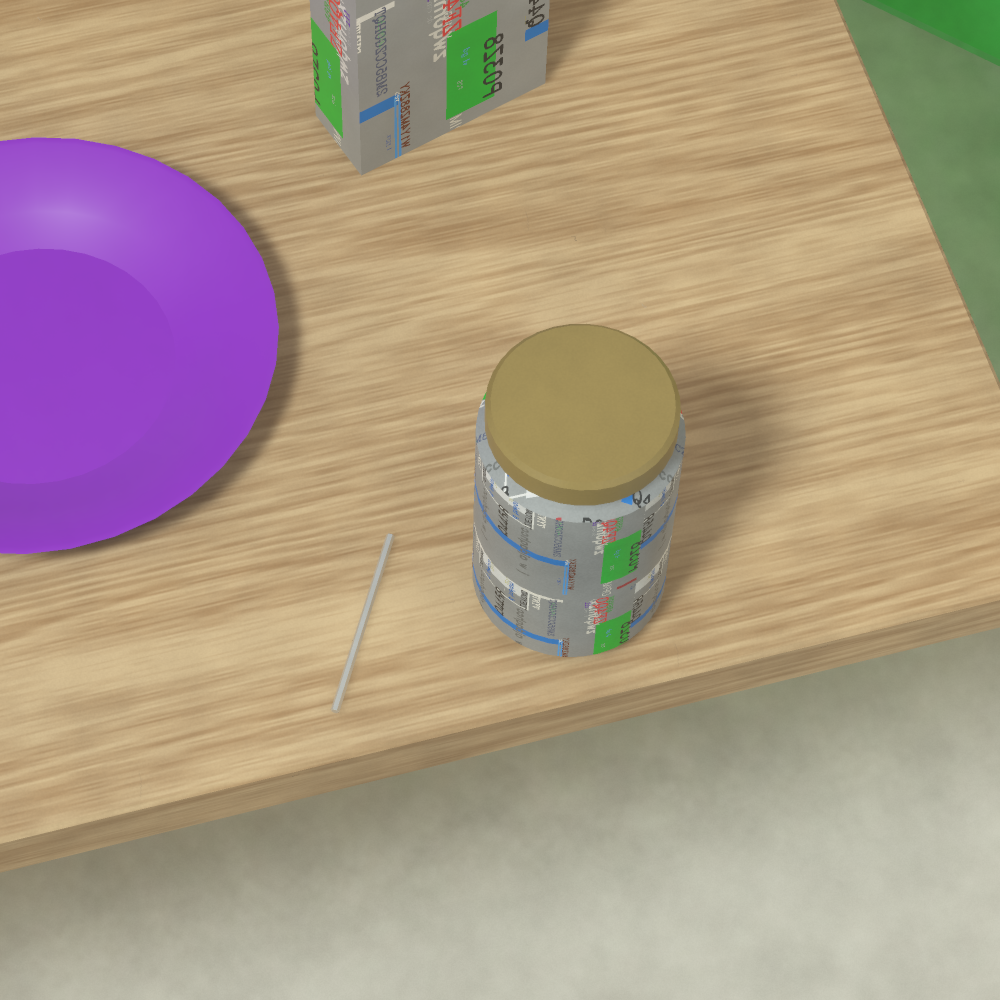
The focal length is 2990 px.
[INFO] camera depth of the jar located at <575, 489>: 106.4 cm
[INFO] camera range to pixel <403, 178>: 129.2 cm
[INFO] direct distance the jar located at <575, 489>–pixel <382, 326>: 21.5 cm
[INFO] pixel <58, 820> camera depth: 113.8 cm
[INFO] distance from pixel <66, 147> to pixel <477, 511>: 27.1 cm
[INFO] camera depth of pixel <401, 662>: 117.5 cm
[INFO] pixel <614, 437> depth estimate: 107.3 cm
